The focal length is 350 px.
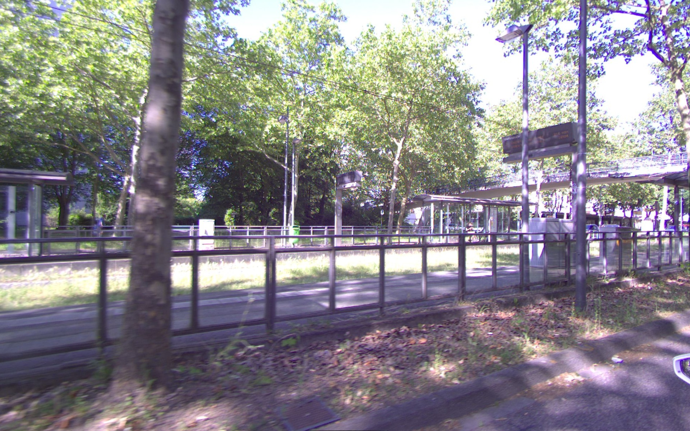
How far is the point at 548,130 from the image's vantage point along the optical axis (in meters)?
7.83

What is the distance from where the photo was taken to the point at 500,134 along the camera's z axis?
345 inches

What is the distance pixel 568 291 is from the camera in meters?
6.24

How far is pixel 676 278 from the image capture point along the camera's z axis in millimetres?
8067

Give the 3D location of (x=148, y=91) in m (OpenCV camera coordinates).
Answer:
(-1.41, -0.86, 2.50)

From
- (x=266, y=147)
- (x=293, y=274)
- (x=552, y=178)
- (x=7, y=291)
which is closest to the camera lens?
(x=7, y=291)

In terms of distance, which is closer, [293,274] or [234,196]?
[293,274]

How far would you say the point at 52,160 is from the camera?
35173mm

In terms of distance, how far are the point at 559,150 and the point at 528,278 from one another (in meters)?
3.25

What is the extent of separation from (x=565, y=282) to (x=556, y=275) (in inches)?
12.6

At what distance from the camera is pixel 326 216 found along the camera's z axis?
50.8 m

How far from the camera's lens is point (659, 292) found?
6763 millimetres

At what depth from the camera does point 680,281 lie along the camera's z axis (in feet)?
25.4

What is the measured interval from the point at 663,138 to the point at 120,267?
166 feet

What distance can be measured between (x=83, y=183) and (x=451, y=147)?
36.2 m

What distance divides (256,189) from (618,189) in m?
61.5

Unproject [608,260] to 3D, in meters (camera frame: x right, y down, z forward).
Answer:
(5.77, 0.91, 7.82)

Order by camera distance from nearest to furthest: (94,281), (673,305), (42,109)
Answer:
(673,305) < (94,281) < (42,109)

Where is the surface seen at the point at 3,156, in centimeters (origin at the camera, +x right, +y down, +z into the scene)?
(-2597, -447, 2666)

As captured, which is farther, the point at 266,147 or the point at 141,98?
the point at 266,147

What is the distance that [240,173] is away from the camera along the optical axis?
35867mm

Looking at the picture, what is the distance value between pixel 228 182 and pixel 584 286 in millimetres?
32491

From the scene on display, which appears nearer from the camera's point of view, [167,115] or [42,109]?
[167,115]
